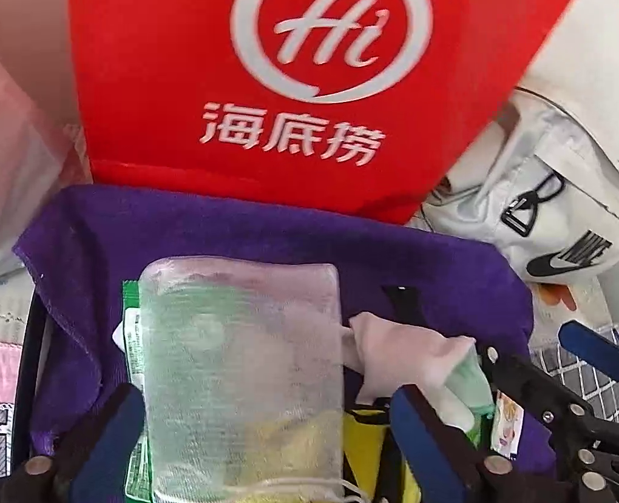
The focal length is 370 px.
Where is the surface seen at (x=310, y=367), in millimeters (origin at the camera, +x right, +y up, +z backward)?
(1, -47, -146)

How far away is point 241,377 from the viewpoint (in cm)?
14.2

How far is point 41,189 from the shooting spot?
0.175 metres

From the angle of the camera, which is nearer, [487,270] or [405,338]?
[405,338]

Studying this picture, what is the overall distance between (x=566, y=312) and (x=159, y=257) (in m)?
0.421

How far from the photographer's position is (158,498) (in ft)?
0.365

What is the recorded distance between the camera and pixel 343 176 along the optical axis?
0.220 meters

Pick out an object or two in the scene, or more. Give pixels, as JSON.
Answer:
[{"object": "mesh bag", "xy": [243, 384]}]

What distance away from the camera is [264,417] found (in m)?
0.136

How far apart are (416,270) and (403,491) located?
0.527 ft

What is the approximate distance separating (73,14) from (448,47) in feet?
0.545

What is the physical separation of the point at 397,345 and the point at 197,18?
0.633 ft

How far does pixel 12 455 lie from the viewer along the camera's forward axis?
0.106m

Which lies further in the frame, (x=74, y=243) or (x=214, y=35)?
(x=74, y=243)

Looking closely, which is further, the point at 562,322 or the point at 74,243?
the point at 562,322

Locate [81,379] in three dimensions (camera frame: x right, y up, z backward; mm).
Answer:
(-115, -63, -156)

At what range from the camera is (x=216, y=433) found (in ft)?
0.427

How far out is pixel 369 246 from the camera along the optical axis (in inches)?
10.00
